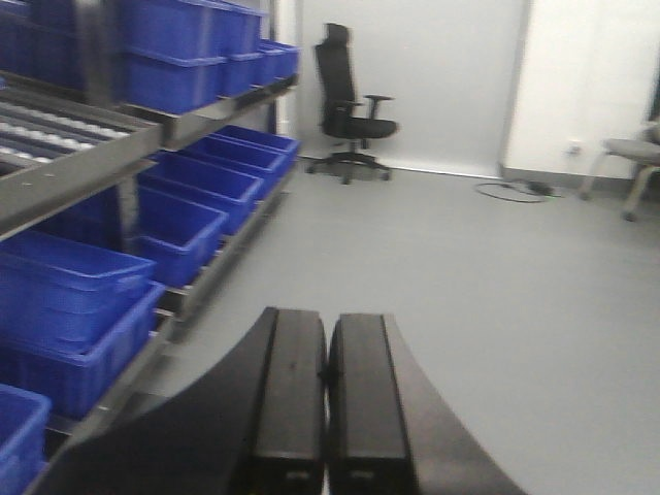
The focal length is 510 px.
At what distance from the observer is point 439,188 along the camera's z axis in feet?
11.341

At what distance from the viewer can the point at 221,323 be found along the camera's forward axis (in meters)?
1.793

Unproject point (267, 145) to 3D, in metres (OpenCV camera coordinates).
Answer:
(-0.271, -0.428, 2.754)

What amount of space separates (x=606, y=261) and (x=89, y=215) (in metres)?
2.272

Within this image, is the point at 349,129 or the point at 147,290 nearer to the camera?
the point at 147,290

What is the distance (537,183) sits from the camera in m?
3.533

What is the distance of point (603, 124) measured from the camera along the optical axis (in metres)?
3.341

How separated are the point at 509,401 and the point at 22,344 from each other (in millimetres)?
1267

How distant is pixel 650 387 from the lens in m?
1.582

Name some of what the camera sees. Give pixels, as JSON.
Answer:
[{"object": "grey chair", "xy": [631, 151]}]

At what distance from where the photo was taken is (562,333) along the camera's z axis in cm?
184.0

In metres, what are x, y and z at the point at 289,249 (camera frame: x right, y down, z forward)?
(-0.135, 0.114, 2.419)

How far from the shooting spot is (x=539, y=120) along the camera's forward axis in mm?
3406

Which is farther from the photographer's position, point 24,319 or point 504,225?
point 504,225

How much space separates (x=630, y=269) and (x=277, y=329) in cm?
270.1

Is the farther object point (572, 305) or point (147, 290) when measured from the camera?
point (572, 305)

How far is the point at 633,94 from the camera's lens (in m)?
3.258

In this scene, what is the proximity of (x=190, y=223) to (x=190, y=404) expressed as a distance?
71.20 inches
